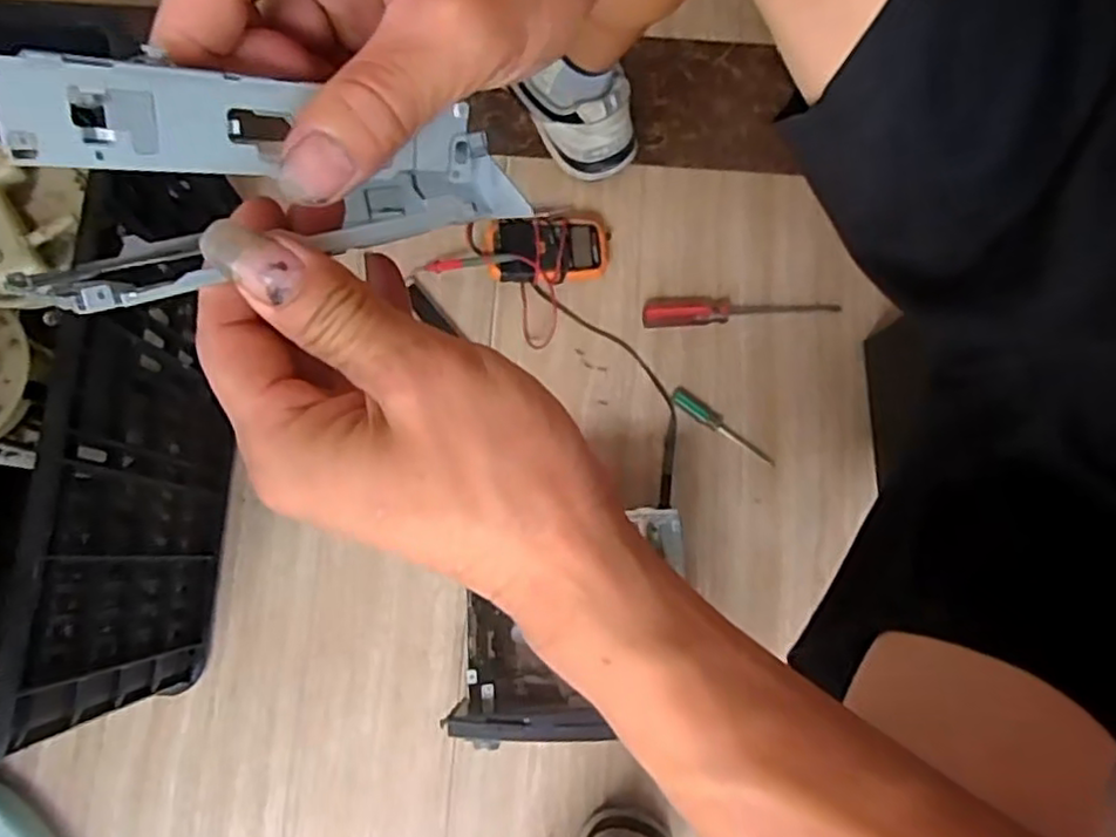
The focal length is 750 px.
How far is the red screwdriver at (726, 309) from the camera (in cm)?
76.1
